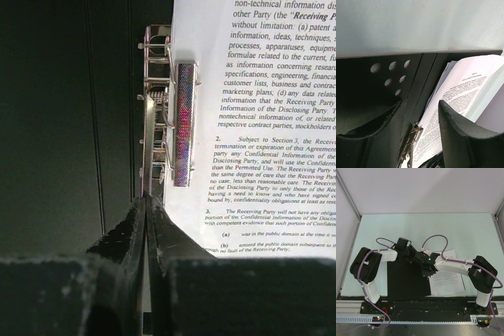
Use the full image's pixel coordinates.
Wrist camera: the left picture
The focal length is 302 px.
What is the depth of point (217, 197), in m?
0.181
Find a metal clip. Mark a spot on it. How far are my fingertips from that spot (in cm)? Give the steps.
Where the fingertips would meet: at (146, 204), depth ≈ 14.9 cm
Metal clip: at (183, 123), depth ≈ 15.8 cm
Forward = object depth - fingertip depth = 15.8 - 14.9 = 0.9 cm
Right of the fingertips ≈ 1.9 cm
Down from the fingertips ≈ -4.1 cm
Straight-line distance = √(forward² + right² + down²) = √(0.9² + 1.9² + (-4.1)²) = 4.6 cm
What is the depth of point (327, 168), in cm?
17.1
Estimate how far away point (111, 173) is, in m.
0.177
